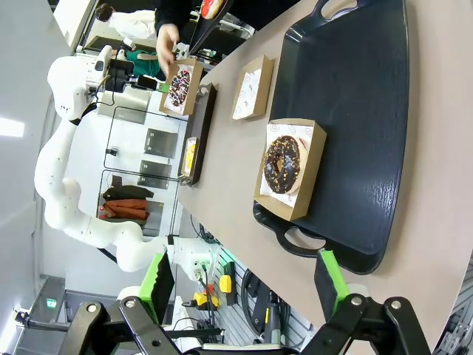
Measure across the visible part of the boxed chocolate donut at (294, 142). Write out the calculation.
Actual size: about 14.9 cm
Edges: (279, 215), (299, 119)
Apparent size = sqrt((299 - 279)^2 + (215 - 119)^2) = 98 px
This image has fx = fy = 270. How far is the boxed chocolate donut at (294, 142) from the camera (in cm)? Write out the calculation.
Distance = focal length * actual size / apparent size = 270 * 14.9 / 98 = 41.1 cm
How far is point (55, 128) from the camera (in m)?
3.70
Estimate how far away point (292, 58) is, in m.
0.47
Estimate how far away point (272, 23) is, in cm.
60.7
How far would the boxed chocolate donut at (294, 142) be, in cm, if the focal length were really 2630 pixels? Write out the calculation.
Distance = focal length * actual size / apparent size = 2630 * 14.9 / 98 = 399.9 cm
